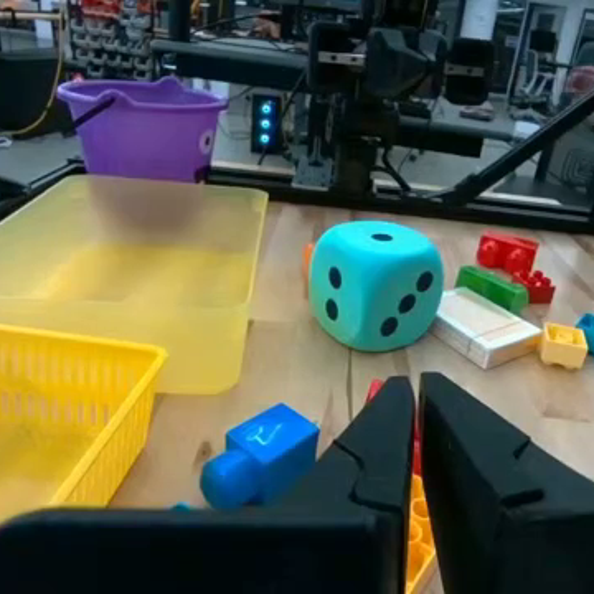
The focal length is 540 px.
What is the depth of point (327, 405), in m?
0.351
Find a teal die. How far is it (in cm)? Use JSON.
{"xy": [378, 263], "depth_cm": 37.3}
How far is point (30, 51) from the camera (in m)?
4.382
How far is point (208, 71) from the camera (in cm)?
118.4
